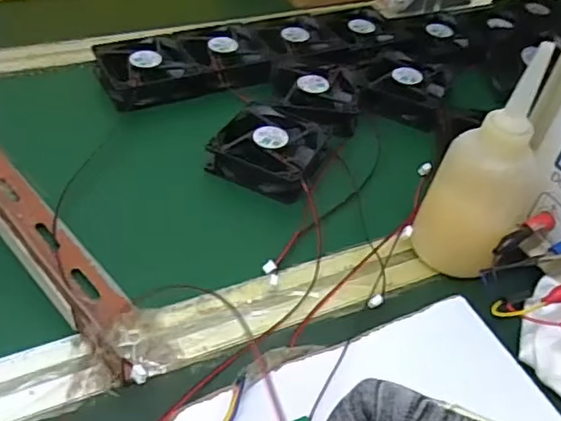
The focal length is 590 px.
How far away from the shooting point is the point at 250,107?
50.5 cm

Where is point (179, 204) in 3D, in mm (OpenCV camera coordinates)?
(-97, -6, 565)

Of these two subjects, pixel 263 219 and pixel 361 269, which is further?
pixel 263 219

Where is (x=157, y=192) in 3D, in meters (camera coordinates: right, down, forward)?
(-0.116, -0.017, 0.553)

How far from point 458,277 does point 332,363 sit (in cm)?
12.3

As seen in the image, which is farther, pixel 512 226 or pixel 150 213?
pixel 150 213

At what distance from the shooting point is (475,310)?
0.38 metres

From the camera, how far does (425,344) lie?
355 millimetres

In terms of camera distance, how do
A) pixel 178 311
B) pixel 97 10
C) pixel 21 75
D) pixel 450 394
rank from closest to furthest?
pixel 450 394 → pixel 178 311 → pixel 21 75 → pixel 97 10

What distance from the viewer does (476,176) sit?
1.232 ft

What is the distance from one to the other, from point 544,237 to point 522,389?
11.8cm

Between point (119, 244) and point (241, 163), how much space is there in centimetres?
15.7

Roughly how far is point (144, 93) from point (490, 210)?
0.31 meters

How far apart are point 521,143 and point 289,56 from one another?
278 mm

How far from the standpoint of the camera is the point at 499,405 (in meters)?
0.33

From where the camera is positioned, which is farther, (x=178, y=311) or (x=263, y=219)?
(x=263, y=219)

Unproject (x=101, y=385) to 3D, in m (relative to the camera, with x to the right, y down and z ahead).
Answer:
(-0.101, 0.099, 0.332)

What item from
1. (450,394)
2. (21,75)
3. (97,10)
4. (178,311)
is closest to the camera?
(450,394)

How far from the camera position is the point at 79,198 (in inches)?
20.05

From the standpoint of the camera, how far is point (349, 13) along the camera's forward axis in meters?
0.65

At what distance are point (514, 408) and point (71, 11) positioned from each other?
66.0 centimetres

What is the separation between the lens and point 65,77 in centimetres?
55.9

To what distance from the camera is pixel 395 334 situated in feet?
1.18
